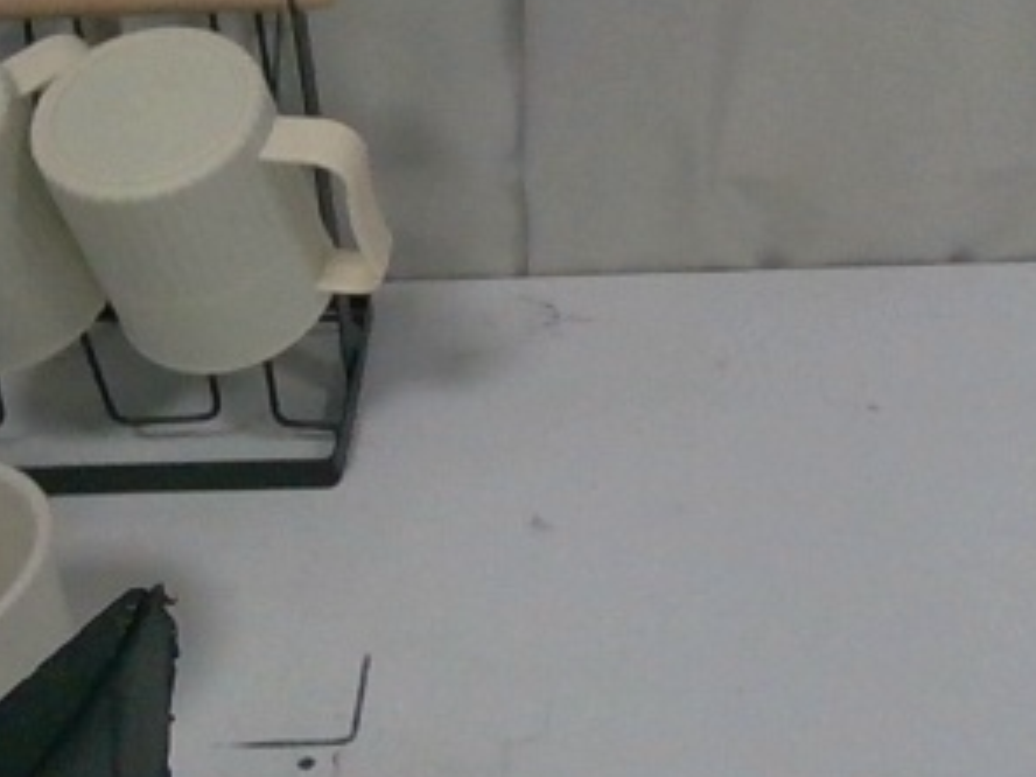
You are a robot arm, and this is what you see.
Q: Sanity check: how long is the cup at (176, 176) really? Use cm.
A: about 11.7 centimetres
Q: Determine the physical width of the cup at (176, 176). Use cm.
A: about 8.2 centimetres
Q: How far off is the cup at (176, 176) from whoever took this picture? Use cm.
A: about 42.5 centimetres
